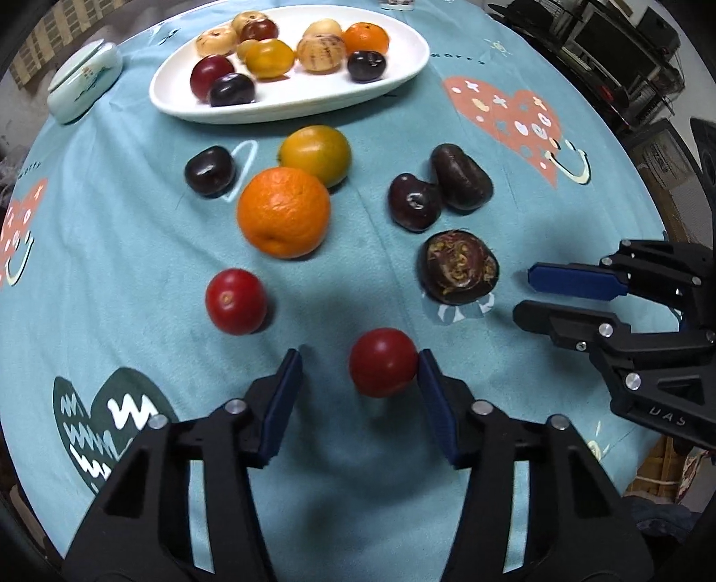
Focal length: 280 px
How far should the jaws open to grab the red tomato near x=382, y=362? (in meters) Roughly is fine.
0.03 m.
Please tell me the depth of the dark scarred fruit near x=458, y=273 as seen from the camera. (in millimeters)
128 mm.
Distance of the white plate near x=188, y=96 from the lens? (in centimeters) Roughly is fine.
16 cm.
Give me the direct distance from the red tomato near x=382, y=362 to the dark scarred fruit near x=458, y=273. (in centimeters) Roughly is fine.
6 cm.
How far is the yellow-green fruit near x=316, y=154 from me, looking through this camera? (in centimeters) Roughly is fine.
13 cm.
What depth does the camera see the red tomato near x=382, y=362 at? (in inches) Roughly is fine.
4 in.
